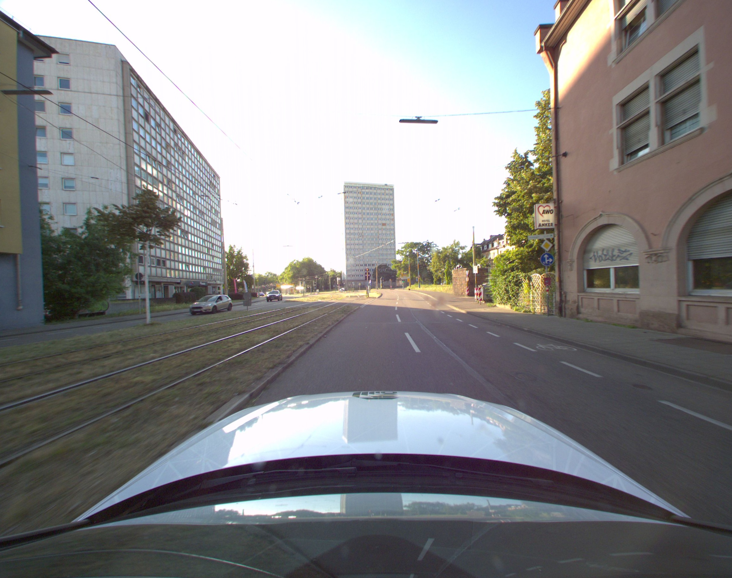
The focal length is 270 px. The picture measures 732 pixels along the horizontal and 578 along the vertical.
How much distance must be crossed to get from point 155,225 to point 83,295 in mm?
10654

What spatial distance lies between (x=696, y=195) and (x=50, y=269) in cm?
3067

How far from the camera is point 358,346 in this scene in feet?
24.2

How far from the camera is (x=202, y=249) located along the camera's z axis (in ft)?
192

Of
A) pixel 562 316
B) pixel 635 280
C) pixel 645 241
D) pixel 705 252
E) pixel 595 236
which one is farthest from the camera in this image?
pixel 562 316

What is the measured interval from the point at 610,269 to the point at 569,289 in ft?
6.27

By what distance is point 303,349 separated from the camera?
22.3 ft

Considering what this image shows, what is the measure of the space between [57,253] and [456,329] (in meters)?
24.3

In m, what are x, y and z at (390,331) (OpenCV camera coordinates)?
(0.70, 1.59, 10.08)

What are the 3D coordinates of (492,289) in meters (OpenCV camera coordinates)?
(8.42, 0.12, 19.05)

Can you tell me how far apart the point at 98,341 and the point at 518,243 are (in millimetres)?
23486

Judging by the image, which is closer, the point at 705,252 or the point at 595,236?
the point at 705,252

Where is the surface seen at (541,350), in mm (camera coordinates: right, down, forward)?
(4182, 1533, 6737)

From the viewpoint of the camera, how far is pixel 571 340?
292 inches

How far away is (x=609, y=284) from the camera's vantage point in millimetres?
10099

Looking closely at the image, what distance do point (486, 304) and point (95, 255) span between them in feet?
91.1

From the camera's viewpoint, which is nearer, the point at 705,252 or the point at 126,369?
the point at 126,369

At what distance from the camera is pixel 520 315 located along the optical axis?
13481 millimetres

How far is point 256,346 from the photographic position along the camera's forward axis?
7.04 meters

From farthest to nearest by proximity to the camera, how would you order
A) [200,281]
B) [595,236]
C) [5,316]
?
[200,281], [5,316], [595,236]

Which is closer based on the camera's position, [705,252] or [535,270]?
[705,252]

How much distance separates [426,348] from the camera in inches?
280

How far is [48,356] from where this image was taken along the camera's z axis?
6.65m
